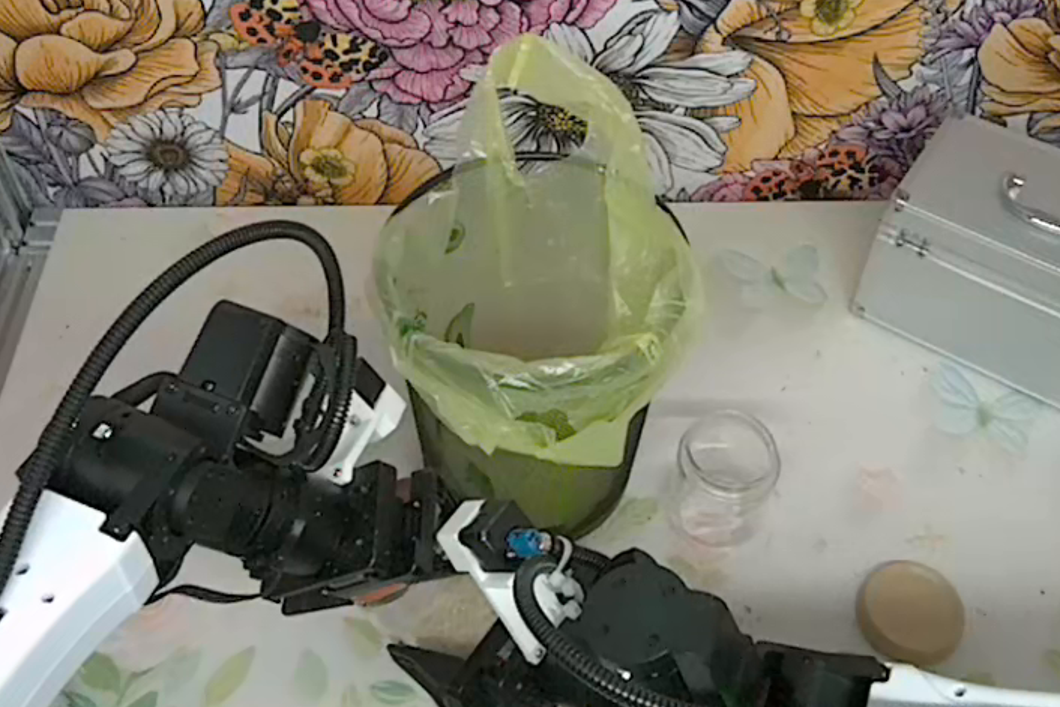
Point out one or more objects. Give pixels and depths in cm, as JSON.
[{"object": "yellow-green plastic bin bag", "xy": [539, 288], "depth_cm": 98.7}]
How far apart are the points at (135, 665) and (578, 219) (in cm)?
50.4
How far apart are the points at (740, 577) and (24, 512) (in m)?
0.64
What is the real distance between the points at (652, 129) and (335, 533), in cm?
69.0
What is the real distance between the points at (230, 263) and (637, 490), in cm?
54.0
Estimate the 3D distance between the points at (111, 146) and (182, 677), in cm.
58.2
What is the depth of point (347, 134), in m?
1.20
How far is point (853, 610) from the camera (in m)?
0.94
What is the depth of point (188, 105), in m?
1.17
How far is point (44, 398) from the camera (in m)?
1.09
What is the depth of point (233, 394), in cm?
58.3
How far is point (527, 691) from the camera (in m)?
0.66
